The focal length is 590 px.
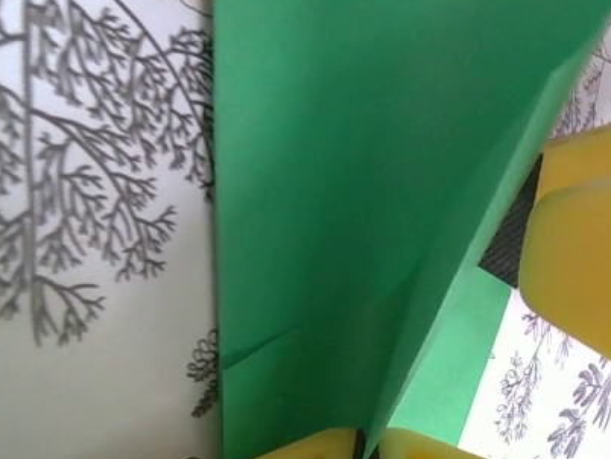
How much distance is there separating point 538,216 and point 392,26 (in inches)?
1.53

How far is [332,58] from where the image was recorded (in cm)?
9.0

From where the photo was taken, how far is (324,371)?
0.10 meters

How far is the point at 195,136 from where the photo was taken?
0.08 metres

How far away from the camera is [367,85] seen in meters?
0.09

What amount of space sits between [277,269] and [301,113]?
0.078ft

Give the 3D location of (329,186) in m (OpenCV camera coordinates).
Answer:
(0.004, -0.007, 0.093)

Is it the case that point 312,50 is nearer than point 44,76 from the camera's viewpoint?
No

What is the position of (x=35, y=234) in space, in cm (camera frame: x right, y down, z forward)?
(-3.0, 0.1, 6.7)

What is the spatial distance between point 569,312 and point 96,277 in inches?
2.23

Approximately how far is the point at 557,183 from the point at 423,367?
1.90 inches

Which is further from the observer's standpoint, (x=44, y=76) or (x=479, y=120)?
(x=479, y=120)

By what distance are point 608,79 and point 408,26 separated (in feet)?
0.47

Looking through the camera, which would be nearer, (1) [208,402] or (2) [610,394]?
(1) [208,402]

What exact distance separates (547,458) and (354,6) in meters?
0.15

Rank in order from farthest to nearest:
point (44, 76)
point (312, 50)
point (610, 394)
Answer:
point (610, 394) → point (312, 50) → point (44, 76)

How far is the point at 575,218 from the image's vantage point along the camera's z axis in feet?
0.22

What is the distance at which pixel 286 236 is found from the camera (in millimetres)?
91

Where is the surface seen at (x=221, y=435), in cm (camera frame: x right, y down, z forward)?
(-1.2, 3.0, 8.6)

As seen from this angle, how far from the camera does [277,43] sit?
87mm

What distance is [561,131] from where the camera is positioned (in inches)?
6.78

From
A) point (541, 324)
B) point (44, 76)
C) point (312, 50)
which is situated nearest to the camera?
point (44, 76)

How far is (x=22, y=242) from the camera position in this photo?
0.218ft
